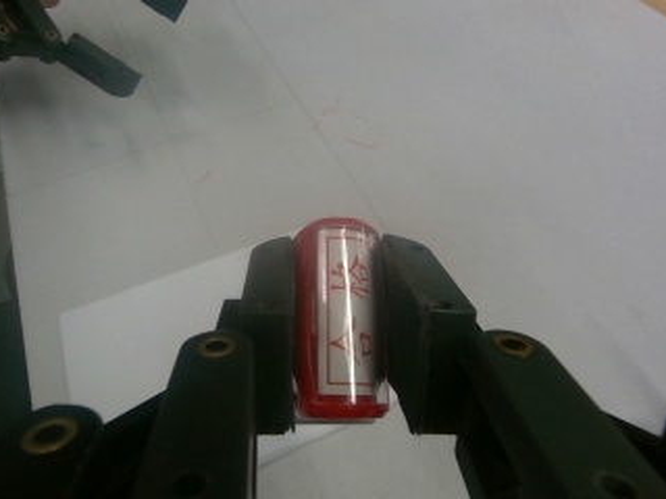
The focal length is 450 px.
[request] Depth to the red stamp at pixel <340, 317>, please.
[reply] 8.9 centimetres.
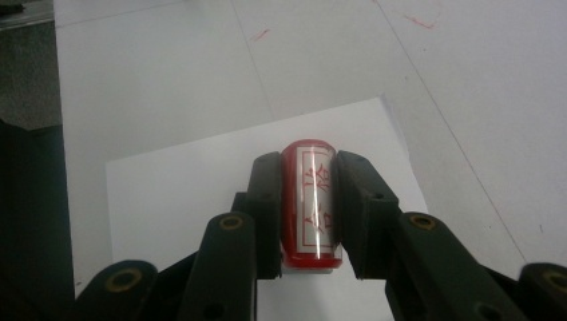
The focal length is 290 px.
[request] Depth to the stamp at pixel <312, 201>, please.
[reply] 8.8 centimetres.
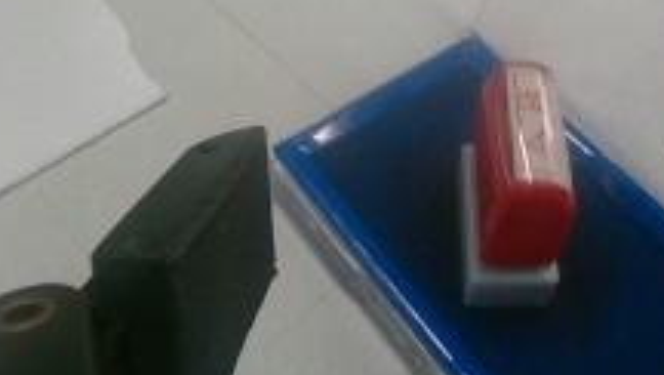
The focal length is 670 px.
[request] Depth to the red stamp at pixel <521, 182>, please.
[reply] 14.4 centimetres.
